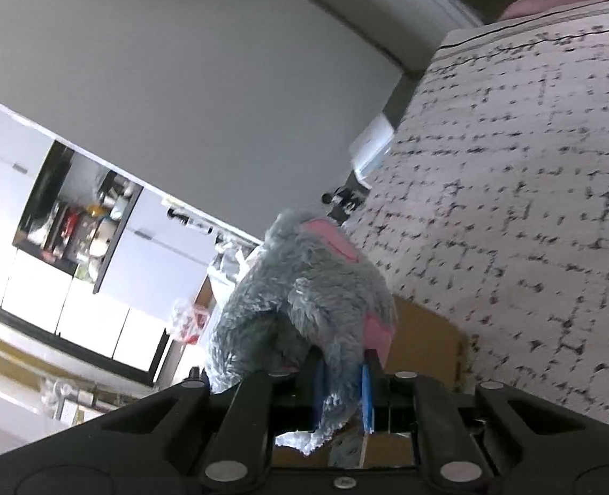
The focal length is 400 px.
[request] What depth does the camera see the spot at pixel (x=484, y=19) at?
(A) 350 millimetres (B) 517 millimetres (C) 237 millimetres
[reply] (B)
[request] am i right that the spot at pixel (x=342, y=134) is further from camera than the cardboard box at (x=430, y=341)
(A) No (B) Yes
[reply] (B)
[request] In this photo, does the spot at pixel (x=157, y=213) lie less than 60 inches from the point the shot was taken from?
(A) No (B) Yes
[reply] (A)
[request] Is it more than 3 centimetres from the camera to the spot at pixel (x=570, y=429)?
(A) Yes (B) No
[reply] (A)
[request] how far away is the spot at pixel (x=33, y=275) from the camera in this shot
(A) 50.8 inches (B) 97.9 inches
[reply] (B)
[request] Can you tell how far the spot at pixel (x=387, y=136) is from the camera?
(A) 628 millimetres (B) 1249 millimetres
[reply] (B)
